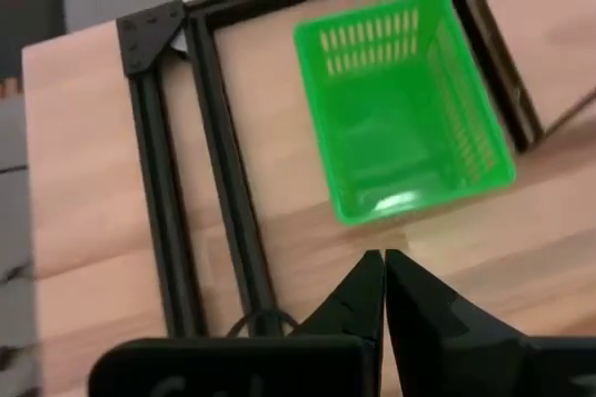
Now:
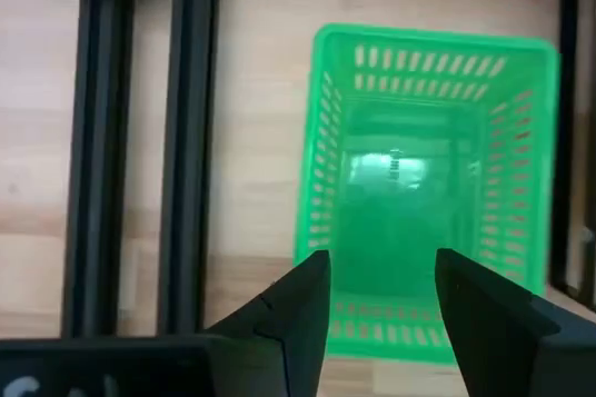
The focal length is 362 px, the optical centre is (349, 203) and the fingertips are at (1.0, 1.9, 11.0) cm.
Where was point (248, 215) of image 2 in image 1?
[280, 182]
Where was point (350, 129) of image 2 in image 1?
[337, 105]
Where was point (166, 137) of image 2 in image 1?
[209, 152]
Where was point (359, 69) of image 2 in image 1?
[328, 53]
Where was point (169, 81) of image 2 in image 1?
[202, 113]
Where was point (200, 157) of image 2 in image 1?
[237, 157]
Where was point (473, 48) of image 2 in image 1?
[393, 7]
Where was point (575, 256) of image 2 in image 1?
[521, 114]
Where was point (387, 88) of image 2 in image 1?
[351, 64]
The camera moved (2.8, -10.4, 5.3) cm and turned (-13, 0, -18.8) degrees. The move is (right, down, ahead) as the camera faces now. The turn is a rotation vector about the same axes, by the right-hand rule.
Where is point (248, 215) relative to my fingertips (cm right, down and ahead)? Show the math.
Match in image 1: (280, 182)
Lens distortion: small
Without the rotation = (280, 182) rotated by (13, 0, 18.8) degrees = (302, 76)
Disparity in y = 76 - 215 = -139 px
Pixels from centre = 76 - 203 = -127 px
Depth = (focal length * move down - pixels from centre * move ahead) / disparity = (362 * (-10.4) - (-127) * 5.3) / (-139) = (-3764.8 - (-673.1)) / (-139) = -3091.7 / (-139) = 22.2 cm
Right of the camera = (x - centre x) * depth / focal length = (248 - 349) * 22.2 / 362 = -6.2 cm
Down from the camera = (y - centre y) * depth / focal length = (215 - 203) * 22.2 / 362 = 0.7 cm
From the fingertips = (right, down, depth) - fingertips = (-6.2, 0.7, 22.2) - (1.0, 1.9, 11.0) = (-7.2, -1.2, 11.2) cm
Would closing now pinch that exact spot? no
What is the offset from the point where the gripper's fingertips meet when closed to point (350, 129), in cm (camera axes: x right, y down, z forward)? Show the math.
Match in image 1: (337, 105)
Lens distortion: small
Without the rotation = (337, 105) rotated by (13, 0, 18.8) degrees = (385, 12)
Disparity in y = 12 - 129 = -117 px
Pixels from centre = 12 - 203 = -191 px
Depth = (focal length * move down - pixels from centre * move ahead) / disparity = (362 * (-10.4) - (-191) * 5.3) / (-117) = (-3764.8 - (-1012.3)) / (-117) = -2752.5 / (-117) = 23.5 cm
Right of the camera = (x - centre x) * depth / focal length = (350 - 349) * 23.5 / 362 = 0.1 cm
Down from the camera = (y - centre y) * depth / focal length = (129 - 203) * 23.5 / 362 = -4.8 cm
From the fingertips = (right, down, depth) - fingertips = (0.1, -4.8, 23.5) - (1.0, 1.9, 11.0) = (-0.9, -6.7, 12.5) cm
Would closing now pinch that exact spot? no
